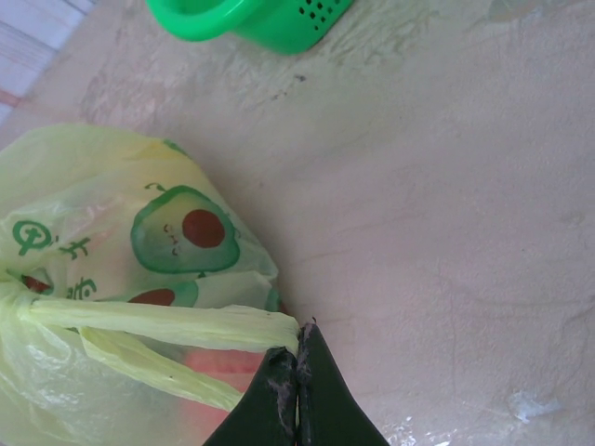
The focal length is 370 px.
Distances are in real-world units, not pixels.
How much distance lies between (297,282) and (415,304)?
82mm

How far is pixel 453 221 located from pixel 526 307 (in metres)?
0.057

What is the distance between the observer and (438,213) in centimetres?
21.5

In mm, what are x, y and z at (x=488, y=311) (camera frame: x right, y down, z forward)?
(103, 48, 193)

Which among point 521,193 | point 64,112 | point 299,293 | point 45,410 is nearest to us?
point 45,410

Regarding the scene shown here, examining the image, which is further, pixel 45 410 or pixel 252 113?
pixel 252 113

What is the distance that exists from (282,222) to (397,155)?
0.096 meters

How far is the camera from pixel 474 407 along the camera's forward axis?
19.1 centimetres

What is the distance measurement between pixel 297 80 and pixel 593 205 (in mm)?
208

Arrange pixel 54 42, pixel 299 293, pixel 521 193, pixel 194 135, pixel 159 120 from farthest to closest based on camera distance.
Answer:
1. pixel 54 42
2. pixel 159 120
3. pixel 194 135
4. pixel 299 293
5. pixel 521 193

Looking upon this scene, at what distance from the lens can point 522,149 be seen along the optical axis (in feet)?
0.642

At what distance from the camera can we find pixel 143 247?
20.6 centimetres

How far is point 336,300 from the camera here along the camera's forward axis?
242 mm

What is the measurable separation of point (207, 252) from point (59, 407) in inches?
4.09

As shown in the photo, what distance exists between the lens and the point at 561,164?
18.5cm

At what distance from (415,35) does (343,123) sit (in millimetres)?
72

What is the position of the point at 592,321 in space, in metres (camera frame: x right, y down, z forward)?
(0.139, 0.047, 0.170)

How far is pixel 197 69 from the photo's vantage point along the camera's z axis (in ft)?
1.173

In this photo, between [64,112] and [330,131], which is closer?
[330,131]

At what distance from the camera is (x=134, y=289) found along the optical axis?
0.636 feet

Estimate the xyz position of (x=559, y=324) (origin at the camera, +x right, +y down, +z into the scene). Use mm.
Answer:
(128, 51, 176)

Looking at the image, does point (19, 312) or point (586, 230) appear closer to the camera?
point (19, 312)

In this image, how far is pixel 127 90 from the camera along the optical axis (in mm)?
423
